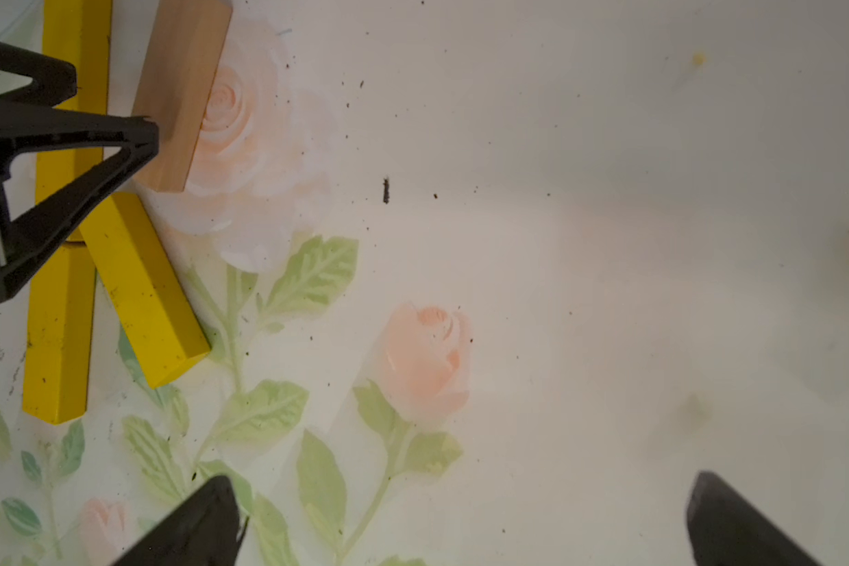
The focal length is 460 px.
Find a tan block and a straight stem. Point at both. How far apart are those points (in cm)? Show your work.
Tan block: pixel (183, 85), depth ≈ 22.8 cm
Straight stem: pixel (59, 334), depth ≈ 24.8 cm
Gap in the image plane ≈ 14.3 cm
Depth gap = 24.8 - 22.8 = 2.0 cm
Total distance = √(gap in the image plane² + depth gap²) = √(14.3² + 2.0²) = 14.4 cm
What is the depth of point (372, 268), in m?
0.205
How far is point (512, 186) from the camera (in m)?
0.185
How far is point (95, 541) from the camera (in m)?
0.265
